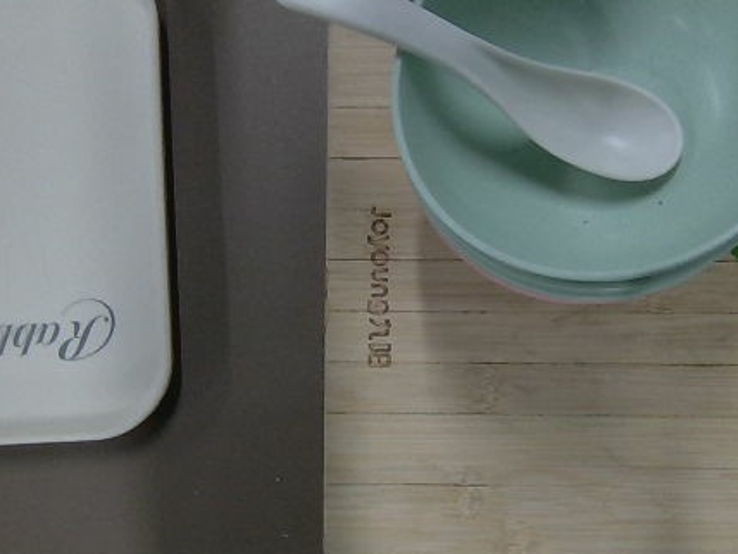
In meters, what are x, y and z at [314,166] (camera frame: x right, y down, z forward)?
(-0.025, -0.051, 0.372)

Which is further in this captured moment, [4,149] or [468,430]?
[4,149]

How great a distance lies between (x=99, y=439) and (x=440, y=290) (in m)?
0.17

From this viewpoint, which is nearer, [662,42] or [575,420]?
[662,42]

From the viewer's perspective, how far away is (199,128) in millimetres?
381

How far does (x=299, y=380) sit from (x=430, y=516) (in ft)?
0.28

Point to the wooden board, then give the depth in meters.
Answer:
(580, 461), 0.341 meters

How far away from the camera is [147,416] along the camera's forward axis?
1.226 ft

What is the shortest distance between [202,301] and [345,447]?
0.310ft

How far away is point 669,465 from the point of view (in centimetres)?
33.6

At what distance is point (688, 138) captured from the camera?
282 millimetres

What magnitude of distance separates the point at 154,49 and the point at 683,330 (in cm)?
27.4

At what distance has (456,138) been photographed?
29.2cm

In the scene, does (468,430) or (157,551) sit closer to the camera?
(468,430)

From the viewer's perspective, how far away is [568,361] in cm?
34.4

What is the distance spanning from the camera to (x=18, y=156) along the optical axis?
390 millimetres

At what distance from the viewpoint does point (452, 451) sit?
0.35 metres

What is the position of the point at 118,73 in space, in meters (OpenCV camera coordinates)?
(-0.116, -0.095, 0.386)
